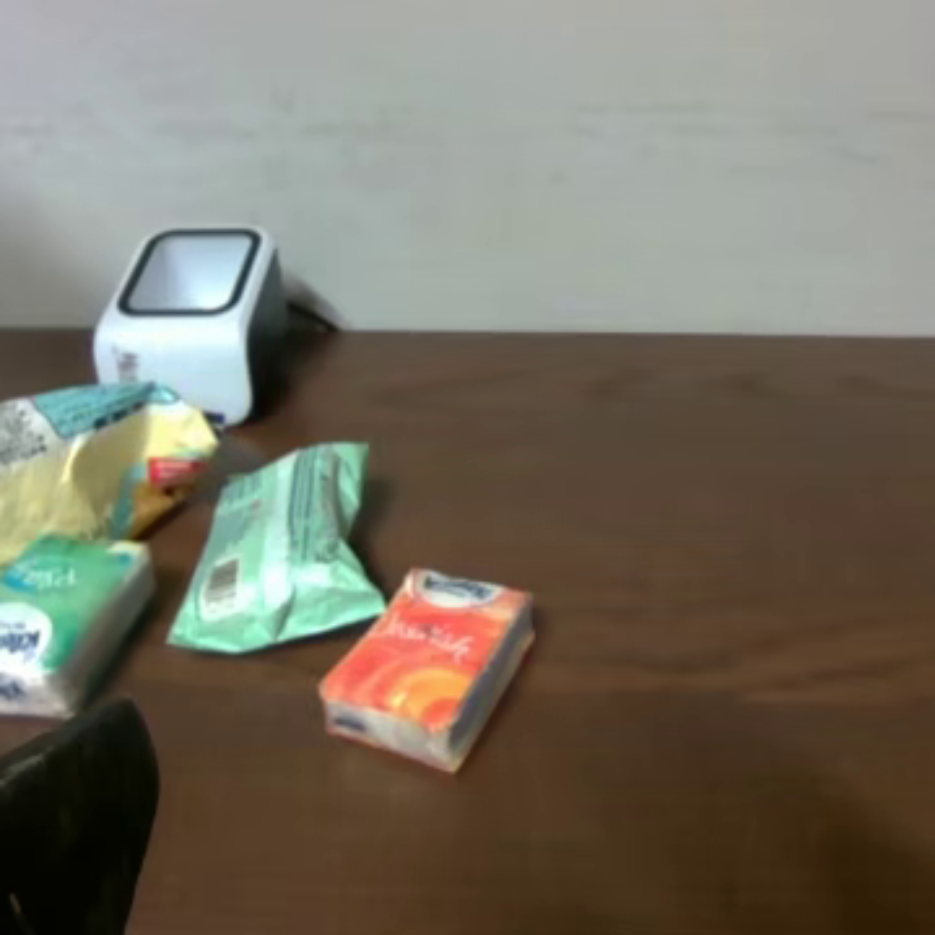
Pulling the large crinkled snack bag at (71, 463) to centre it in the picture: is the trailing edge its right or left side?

left

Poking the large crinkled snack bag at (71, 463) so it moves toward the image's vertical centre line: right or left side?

left

